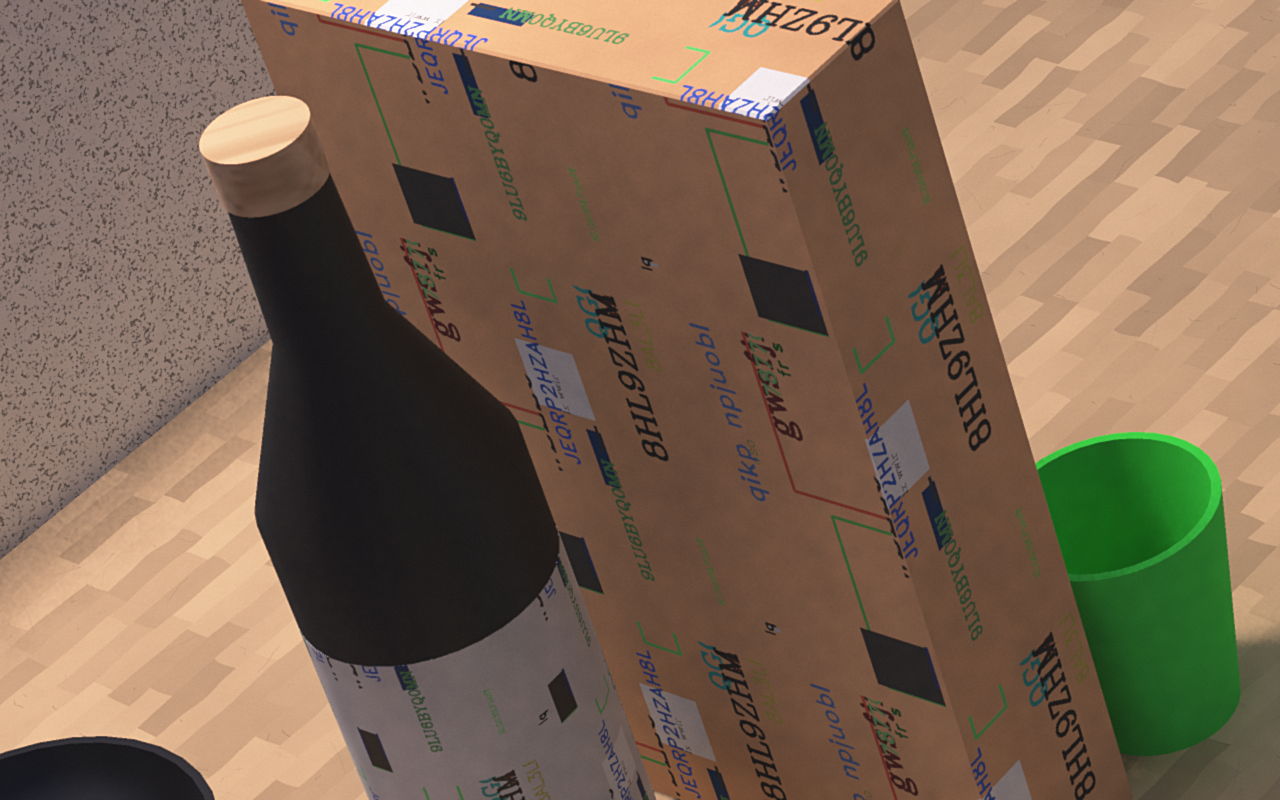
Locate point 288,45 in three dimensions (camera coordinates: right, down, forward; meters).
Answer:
(-0.098, -0.098, 1.395)

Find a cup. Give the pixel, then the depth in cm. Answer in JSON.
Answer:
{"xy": [1149, 583], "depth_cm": 142.1}

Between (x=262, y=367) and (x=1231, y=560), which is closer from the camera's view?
(x=1231, y=560)

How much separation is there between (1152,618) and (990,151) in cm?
35.0

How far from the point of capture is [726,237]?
131.2cm

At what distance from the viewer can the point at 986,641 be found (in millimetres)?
1386

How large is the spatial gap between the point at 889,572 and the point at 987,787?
0.261 feet

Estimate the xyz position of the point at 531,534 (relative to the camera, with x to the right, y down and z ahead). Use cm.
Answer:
(-2.9, 3.6, 135.4)

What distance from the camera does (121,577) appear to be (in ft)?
5.531

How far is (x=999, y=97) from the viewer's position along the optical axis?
177.2 cm

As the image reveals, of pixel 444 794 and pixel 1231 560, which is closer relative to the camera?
pixel 444 794

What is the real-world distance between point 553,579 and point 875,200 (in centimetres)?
14.4

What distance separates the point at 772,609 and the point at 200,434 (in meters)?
0.384

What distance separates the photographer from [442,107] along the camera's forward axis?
1363 mm

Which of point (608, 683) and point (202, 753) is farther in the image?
point (202, 753)

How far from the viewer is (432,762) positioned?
137.1 cm

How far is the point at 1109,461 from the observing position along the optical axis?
1.472 meters

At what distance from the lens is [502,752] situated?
137.0 cm
